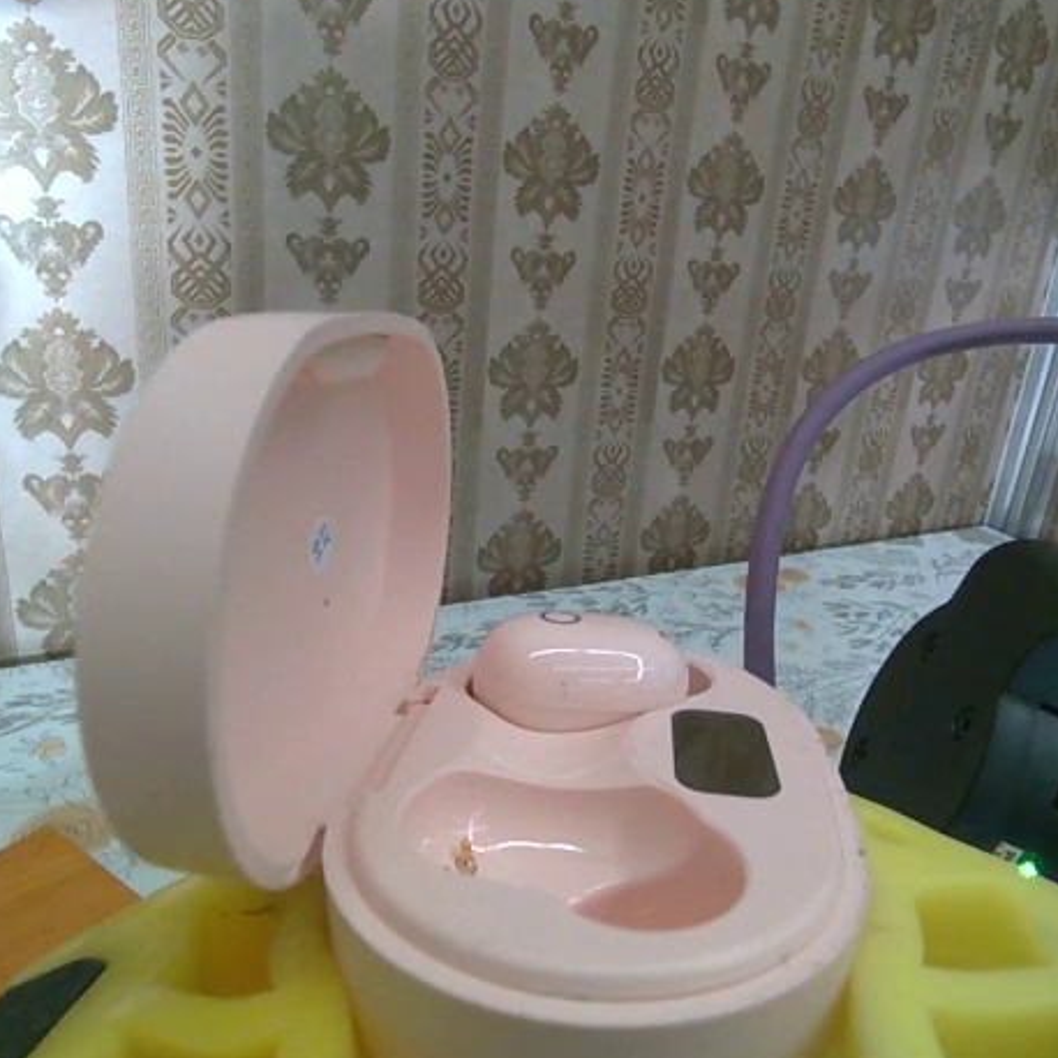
What does the seated earbud measure lengthwise? No need to be exact. Spell it out.
=> Twenty millimetres
How far does the lid at pixel (x=262, y=587) sit from the pale pink charging case at pixel (x=497, y=830)? No need to be exact. Spell it out.
=> Twenty-five millimetres
